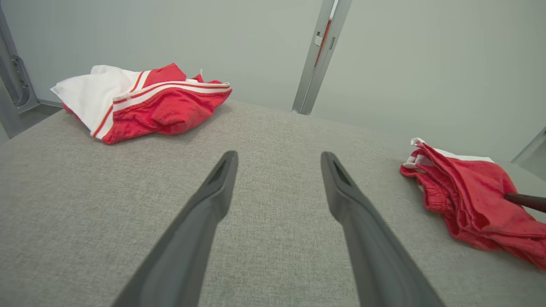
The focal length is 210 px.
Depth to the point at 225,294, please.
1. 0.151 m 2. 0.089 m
1
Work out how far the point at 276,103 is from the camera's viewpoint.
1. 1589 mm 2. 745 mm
2
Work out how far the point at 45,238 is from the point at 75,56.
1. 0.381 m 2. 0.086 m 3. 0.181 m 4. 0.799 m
4
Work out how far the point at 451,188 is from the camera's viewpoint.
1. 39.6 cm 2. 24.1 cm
2
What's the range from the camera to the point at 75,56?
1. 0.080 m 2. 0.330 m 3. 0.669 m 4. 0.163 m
3
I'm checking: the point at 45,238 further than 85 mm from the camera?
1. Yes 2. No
1
